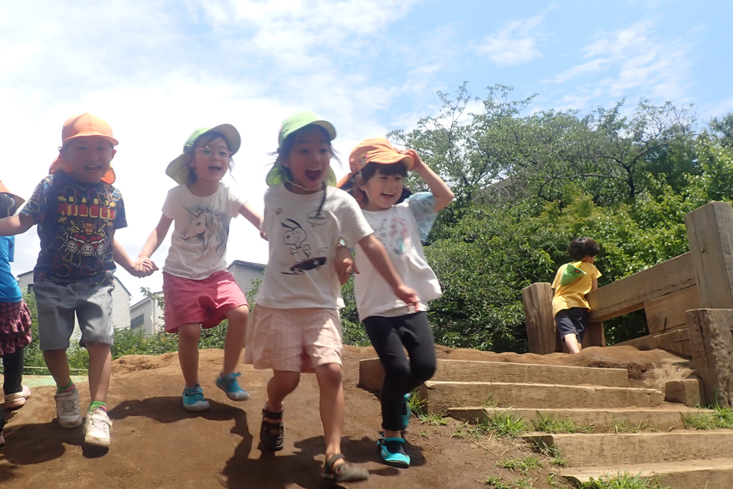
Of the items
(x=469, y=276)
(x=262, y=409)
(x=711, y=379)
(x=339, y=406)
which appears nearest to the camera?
(x=339, y=406)

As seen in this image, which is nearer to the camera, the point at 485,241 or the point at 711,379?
the point at 711,379

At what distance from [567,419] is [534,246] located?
335 inches

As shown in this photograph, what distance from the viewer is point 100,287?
3555mm

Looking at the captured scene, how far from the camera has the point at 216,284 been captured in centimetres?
390

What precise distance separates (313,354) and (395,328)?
1.91ft

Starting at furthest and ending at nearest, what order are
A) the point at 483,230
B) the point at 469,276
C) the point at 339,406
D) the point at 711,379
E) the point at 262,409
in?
the point at 483,230, the point at 469,276, the point at 711,379, the point at 262,409, the point at 339,406

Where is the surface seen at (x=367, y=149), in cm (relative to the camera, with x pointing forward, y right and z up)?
(385, 0, 56)

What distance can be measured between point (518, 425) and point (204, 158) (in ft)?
7.98

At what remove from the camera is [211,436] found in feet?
11.2

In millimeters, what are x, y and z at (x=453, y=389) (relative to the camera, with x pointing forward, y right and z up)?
(4054, 540, -902)

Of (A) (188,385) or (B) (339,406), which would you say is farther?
(A) (188,385)

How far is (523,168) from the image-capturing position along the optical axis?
1969 cm

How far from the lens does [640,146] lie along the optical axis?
67.9 ft

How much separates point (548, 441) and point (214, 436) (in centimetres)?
182

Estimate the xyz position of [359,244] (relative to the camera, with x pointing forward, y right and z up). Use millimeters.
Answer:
(3269, -36, 1)

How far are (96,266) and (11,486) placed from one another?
1.21 metres

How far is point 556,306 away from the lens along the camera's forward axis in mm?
7039

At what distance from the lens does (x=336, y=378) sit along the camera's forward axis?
10.0ft

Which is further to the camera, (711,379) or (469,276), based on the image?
(469,276)

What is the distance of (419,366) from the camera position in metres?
3.40

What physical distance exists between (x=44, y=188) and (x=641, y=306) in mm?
5319

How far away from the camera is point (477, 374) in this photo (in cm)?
453
